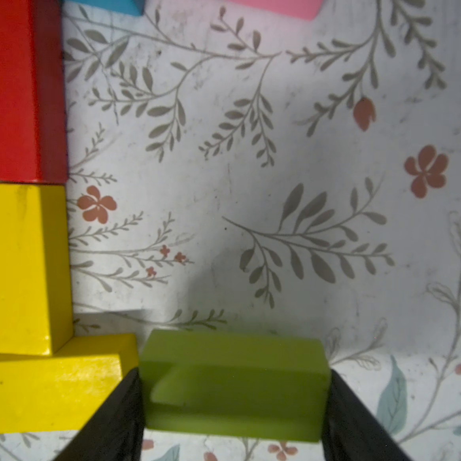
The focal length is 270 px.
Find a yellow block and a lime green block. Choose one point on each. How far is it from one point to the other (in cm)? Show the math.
Yellow block: pixel (13, 216), depth ≈ 9.5 cm
Lime green block: pixel (227, 384), depth ≈ 8.2 cm
Gap in the image plane ≈ 9.1 cm
Depth gap = 9.5 - 8.2 = 1.3 cm
Total distance = √(gap in the image plane² + depth gap²) = √(9.1² + 1.3²) = 9.2 cm
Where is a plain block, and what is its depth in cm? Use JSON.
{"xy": [5, 36], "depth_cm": 8.6}
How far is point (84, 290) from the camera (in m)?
0.113
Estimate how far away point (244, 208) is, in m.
0.108
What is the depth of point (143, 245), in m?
0.109
